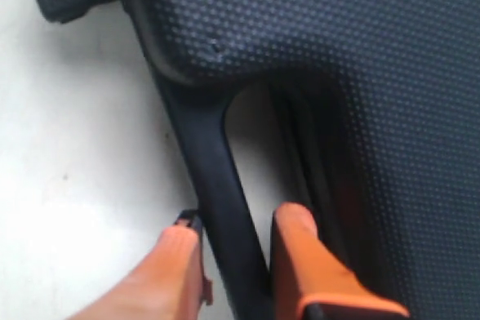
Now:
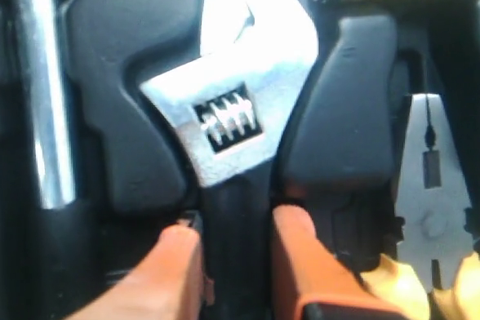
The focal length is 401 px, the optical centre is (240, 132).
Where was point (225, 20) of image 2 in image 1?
out of view
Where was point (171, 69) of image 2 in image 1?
out of view
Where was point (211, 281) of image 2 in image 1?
moved
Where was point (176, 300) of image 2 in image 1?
on the gripper
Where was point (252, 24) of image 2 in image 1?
out of view
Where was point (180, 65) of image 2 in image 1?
out of view
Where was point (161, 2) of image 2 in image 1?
out of view
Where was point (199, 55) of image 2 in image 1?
out of view
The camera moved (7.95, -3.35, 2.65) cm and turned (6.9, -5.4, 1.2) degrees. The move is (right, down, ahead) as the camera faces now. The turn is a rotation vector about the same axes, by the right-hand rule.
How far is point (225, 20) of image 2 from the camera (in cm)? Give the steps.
In image 1: out of view, so can't triangulate
Depth by eye ≈ 9.5 cm
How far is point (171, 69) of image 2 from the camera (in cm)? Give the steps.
In image 1: out of view, so can't triangulate
Depth by eye ≈ 9.8 cm
